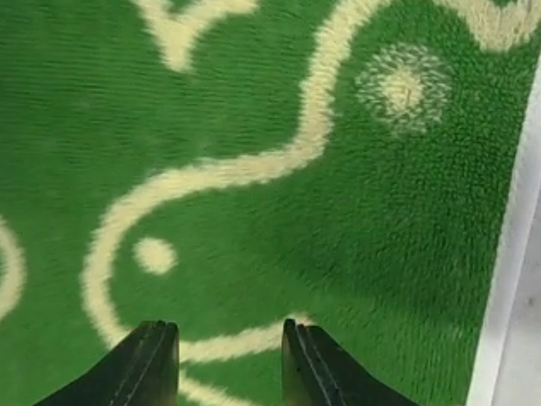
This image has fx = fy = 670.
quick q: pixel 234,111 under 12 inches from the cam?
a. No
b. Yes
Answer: b
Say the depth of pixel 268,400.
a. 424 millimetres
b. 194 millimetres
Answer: b
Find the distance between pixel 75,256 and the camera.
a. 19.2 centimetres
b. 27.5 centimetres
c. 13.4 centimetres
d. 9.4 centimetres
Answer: a
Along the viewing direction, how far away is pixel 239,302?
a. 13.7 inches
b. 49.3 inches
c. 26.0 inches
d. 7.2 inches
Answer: d
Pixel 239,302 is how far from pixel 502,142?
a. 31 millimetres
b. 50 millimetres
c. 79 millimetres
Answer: c
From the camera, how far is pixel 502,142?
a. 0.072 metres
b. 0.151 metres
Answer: b
